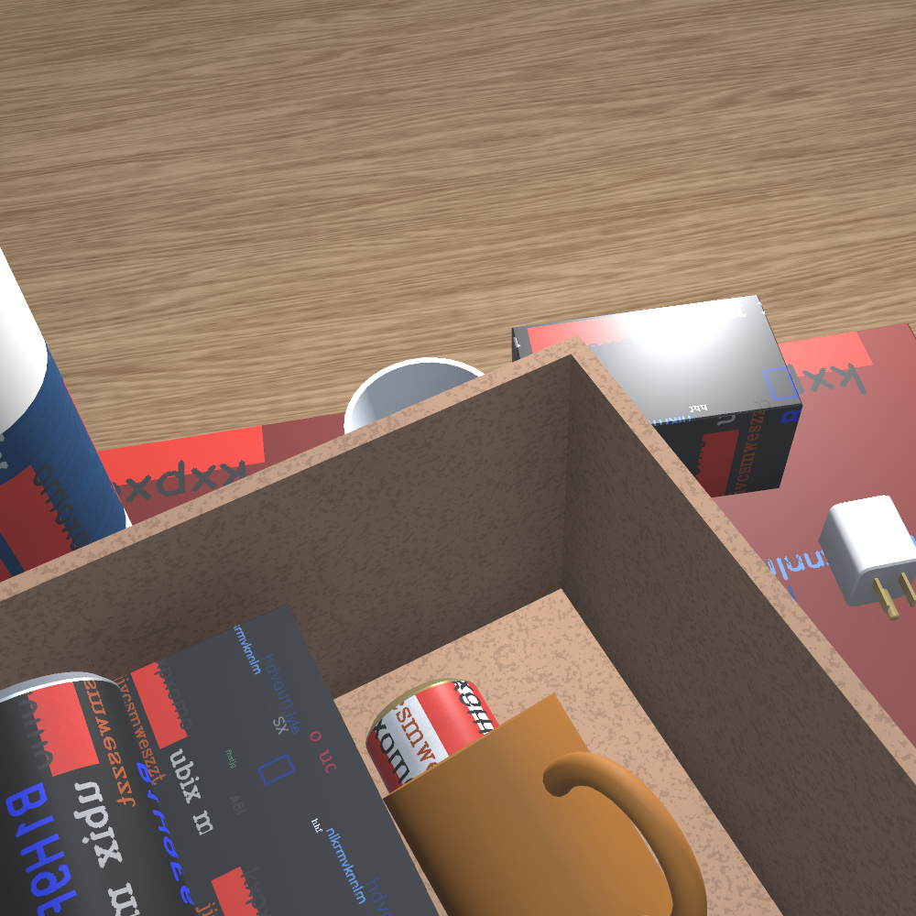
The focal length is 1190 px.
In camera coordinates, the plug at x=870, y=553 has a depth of 21 in.
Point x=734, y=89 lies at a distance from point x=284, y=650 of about 68 in.
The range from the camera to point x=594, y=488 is 19 in.
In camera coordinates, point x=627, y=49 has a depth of 79 in.
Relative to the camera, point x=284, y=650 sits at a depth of 16 in.
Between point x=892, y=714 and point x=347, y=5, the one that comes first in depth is point x=892, y=714.
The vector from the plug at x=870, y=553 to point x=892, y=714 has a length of 3 in.
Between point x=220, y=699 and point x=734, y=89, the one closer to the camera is point x=220, y=699.
